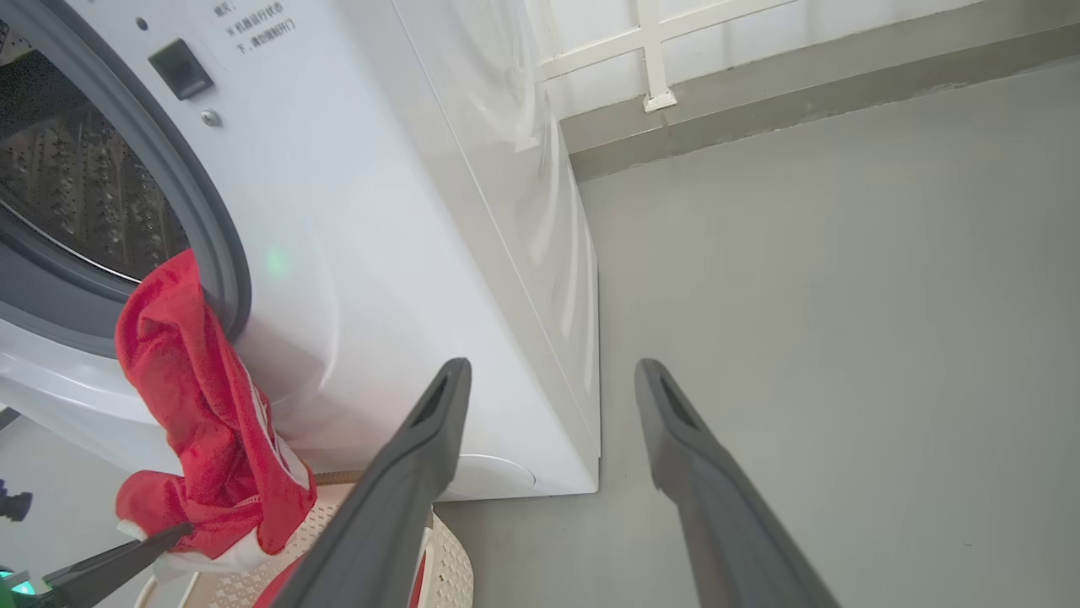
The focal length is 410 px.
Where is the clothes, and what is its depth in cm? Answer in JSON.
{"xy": [202, 404], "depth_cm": 30.5}
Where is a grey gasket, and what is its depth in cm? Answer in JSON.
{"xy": [202, 253], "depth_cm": 25.7}
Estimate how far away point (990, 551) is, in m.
0.308
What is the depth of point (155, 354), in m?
0.286
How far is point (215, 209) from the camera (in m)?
0.236
